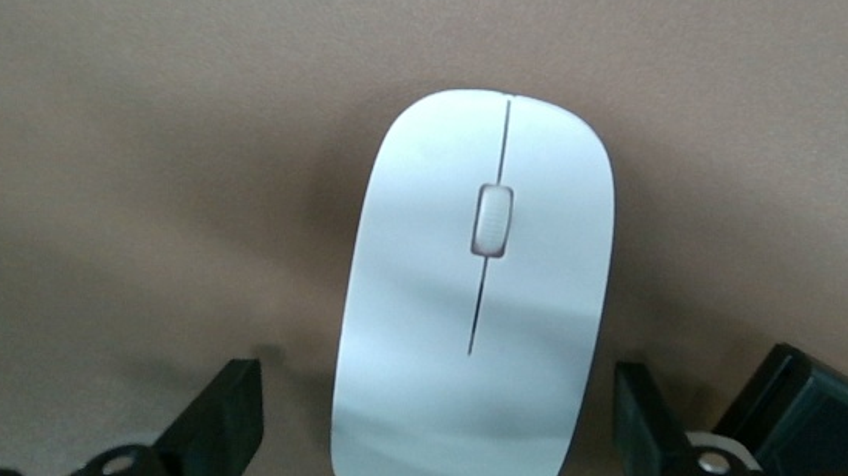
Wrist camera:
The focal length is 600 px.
Operator: How far should you strafe to line up with the white mouse at pixel (483, 244) in centimeters?
Robot: right 1.2
Operator: At what distance from the camera does the white mouse at pixel (483, 244) appear in centimeters?
Robot: 13.7
